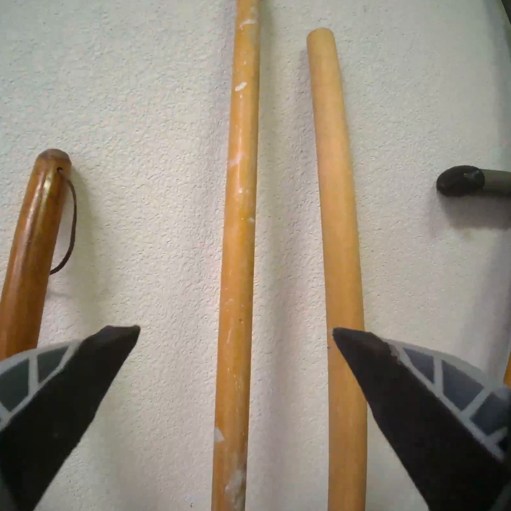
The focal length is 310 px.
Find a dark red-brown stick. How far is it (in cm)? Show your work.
Location: (27, 244)
Endpoints: (10, 254), (51, 262)
Size in the image = sqrt((51 - 10)**2 + (262 - 254)**2) = 42 px
Actual size ~ 3.0 cm
Depth = focal length * actual size / size in the image = 310 * 3.0 / 42 = 22.1 cm
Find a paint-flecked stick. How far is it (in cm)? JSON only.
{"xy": [239, 199], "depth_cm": 22.9}
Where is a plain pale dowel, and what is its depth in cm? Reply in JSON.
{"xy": [335, 199], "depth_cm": 26.2}
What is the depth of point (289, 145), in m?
0.321
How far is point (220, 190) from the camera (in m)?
0.305
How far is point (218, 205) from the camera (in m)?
0.305
